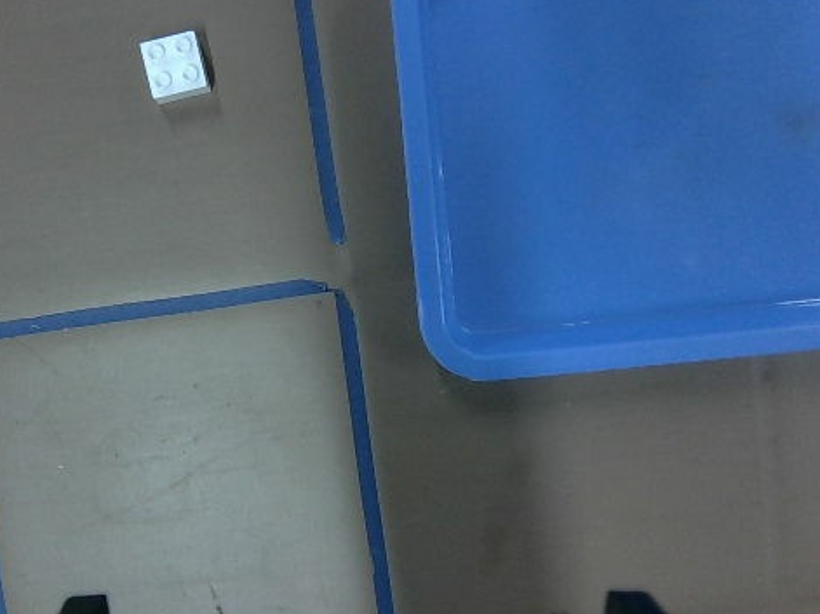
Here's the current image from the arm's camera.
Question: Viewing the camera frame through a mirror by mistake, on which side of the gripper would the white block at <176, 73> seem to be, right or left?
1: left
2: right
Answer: 2: right

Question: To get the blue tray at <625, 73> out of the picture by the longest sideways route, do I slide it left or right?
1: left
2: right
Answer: 1: left

